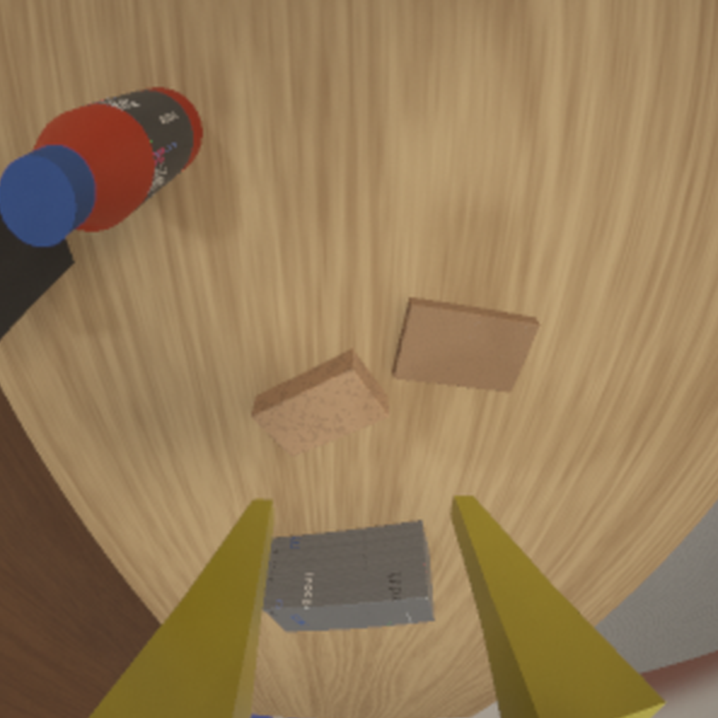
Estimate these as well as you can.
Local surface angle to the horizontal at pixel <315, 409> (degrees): 0
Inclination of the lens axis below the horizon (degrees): 53
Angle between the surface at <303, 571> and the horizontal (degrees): 90
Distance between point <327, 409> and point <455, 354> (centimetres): 8
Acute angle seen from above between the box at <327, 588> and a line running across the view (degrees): 14
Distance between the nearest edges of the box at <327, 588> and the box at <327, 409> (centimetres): 12
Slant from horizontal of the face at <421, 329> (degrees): 1
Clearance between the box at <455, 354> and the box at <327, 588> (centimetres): 15
